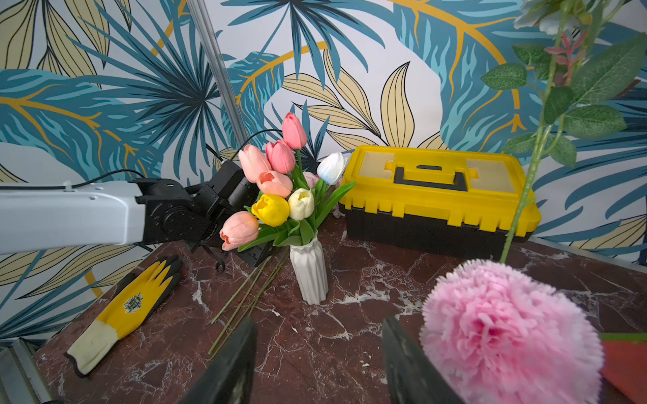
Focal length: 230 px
[INFO] d_depth(the point at (341, 120), the point at (520, 180)): 22cm
[INFO] the point at (250, 297) range from camera: 51cm
[INFO] distance camera to the point at (495, 50): 42cm
[INFO] lens-to-point at (532, 365) distance: 10cm
